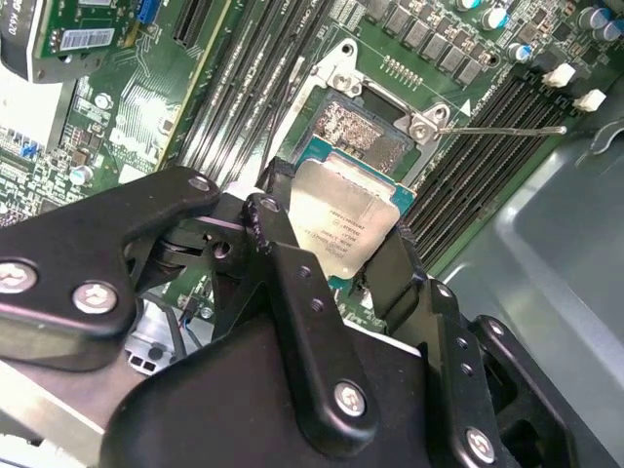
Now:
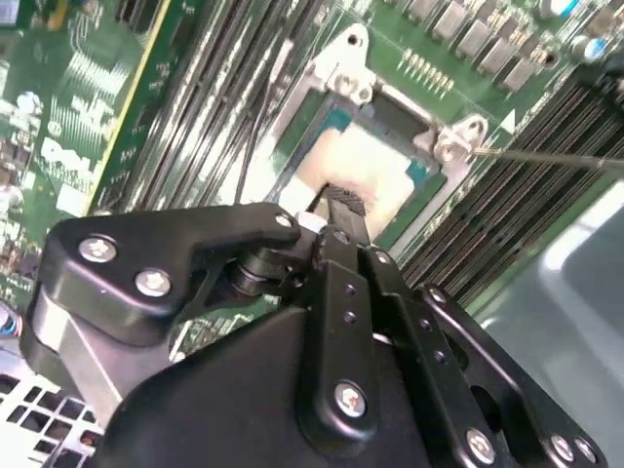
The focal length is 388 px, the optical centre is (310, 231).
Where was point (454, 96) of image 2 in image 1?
[423, 89]
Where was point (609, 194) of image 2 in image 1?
[548, 162]
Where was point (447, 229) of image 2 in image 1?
[422, 193]
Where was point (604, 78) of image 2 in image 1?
[529, 74]
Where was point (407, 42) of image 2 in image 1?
[386, 50]
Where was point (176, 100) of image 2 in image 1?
[214, 96]
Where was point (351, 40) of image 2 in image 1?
[345, 49]
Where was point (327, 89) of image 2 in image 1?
[327, 86]
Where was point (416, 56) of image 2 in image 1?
[393, 60]
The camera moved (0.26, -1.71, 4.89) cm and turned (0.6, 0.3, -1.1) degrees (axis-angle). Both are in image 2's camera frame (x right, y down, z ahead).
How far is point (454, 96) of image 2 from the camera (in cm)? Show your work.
Same point in image 1: (423, 89)
Lens distortion: small
Without the rotation = (423, 89) rotated by (-0.6, -0.3, 1.1) degrees = (423, 96)
Parallax in x = 423 − 454 = -31 px
Pixels from centre = 423 − 310 = 113 px
Depth = (focal length × move right − pixels from centre × move ahead) / parallax = (388 × 0.26 − 113 × 4.89) / (-31) = (100.88 − 552.57) / (-31) = -451.69 / (-31) = 14.6 cm
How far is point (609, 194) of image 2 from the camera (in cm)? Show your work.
Same point in image 1: (548, 162)
Lens distortion: small
Without the rotation = (548, 162) rotated by (-0.6, -0.3, 1.1) degrees = (546, 171)
Parallax in x = 546 − 609 = -63 px
Pixels from centre = 546 − 310 = 236 px
Depth = (focal length × move right − pixels from centre × move ahead) / parallax = (388 × 0.26 − 236 × 4.89) / (-63) = (100.88 − 1154.04) / (-63) = -1053.16 / (-63) = 16.7 cm
